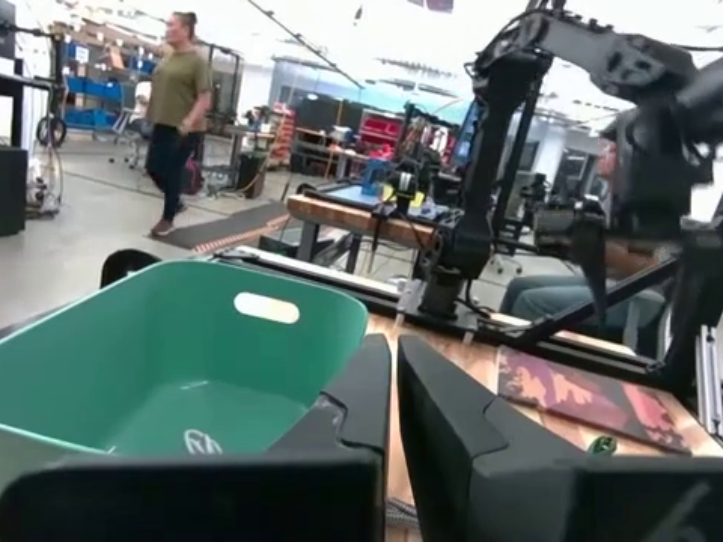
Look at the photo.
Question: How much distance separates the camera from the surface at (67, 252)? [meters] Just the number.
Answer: 3.068

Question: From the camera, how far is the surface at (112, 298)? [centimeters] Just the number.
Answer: 35.1

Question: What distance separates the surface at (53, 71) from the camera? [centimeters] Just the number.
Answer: 387.9

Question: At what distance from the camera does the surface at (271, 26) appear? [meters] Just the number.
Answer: 5.069

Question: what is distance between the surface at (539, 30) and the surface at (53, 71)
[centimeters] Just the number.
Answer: 446.1

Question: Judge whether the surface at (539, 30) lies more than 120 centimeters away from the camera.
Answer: No

